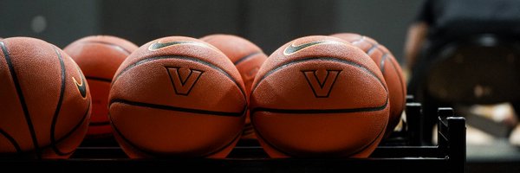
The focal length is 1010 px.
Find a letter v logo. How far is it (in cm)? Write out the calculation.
Position in the image: (321, 81)
Edge pixels: (307, 81), (335, 80)
Apparent size = sqrt((335 - 307)**2 + (81 - 80)**2) = 28 px
Real size ~ 4.9 cm
Distance from the camera = focal length * real size / apparent size = 1010 * 4.9 / 28 = 176.8 cm
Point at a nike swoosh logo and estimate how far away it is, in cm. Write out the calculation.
Position in the image: (175, 43)
Edge pixels: (148, 47), (215, 48)
Apparent size = sqrt((215 - 148)**2 + (48 - 47)**2) = 67 px
Real size ~ 12.0 cm
Distance from the camera = focal length * real size / apparent size = 1010 * 12.0 / 67 = 180.9 cm
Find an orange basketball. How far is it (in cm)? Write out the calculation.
Position in the image: (320, 99)
Edge pixels: (250, 98), (387, 101)
Apparent size = sqrt((387 - 250)**2 + (101 - 98)**2) = 137 px
Real size ~ 23.7 cm
Distance from the camera = focal length * real size / apparent size = 1010 * 23.7 / 137 = 174.7 cm
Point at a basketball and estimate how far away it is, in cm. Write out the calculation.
Position in the image: (178, 100)
Edge pixels: (110, 100), (247, 102)
Apparent size = sqrt((247 - 110)**2 + (102 - 100)**2) = 137 px
Real size ~ 23.7 cm
Distance from the camera = focal length * real size / apparent size = 1010 * 23.7 / 137 = 174.7 cm
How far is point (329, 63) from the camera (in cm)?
176.3
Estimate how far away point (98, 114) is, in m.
1.98
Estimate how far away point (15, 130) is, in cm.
171.4
